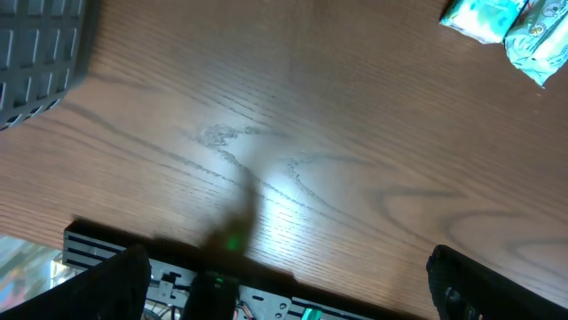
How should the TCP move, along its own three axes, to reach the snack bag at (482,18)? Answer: 16.7 cm to the right, then 7.4 cm up, then 20.1 cm forward
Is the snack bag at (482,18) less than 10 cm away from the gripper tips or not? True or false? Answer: False
